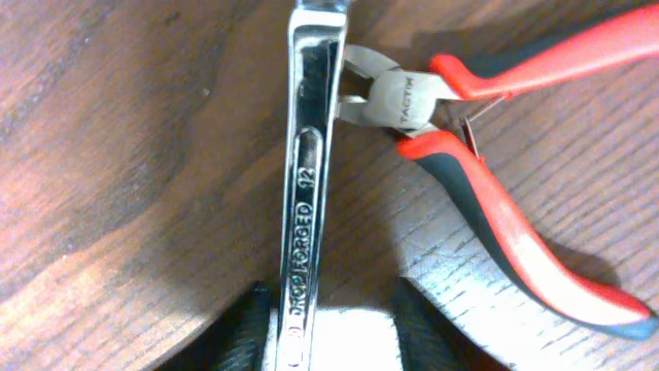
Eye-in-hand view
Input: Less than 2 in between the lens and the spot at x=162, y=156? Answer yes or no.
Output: No
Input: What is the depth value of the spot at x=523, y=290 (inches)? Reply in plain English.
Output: The depth of the spot at x=523, y=290 is 3.4 in.
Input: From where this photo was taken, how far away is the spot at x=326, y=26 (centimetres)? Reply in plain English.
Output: The estimated depth of the spot at x=326, y=26 from the camera is 6.1 cm.
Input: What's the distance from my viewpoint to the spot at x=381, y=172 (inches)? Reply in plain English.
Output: From the viewpoint of this photo, the spot at x=381, y=172 is 3.5 in away.
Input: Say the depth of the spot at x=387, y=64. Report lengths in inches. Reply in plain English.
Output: In this image, the depth of the spot at x=387, y=64 is roughly 3.0 in.
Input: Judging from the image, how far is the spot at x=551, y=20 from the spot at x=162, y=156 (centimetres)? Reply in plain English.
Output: The spot at x=551, y=20 and the spot at x=162, y=156 are 10.4 cm apart.
